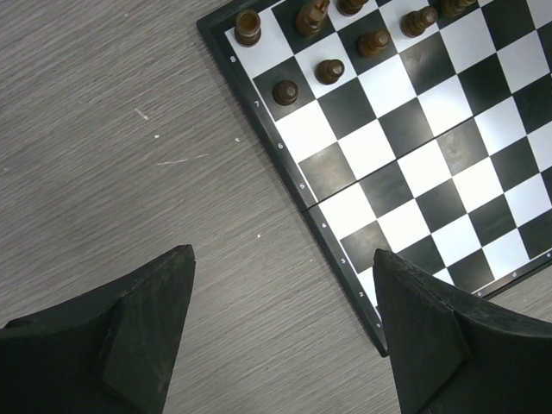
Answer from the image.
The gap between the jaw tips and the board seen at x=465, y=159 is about 187 mm.
